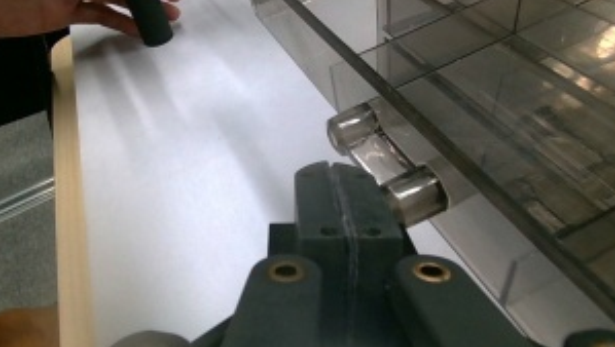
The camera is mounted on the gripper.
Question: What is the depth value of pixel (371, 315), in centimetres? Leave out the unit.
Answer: 7.9

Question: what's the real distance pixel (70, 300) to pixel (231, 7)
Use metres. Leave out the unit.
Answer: 0.251

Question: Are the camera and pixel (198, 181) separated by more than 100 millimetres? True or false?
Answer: True.

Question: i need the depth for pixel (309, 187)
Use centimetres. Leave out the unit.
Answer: 9.7

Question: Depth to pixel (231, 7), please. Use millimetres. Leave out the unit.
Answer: 359

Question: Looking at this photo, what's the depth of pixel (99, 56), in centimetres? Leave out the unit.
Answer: 34.2

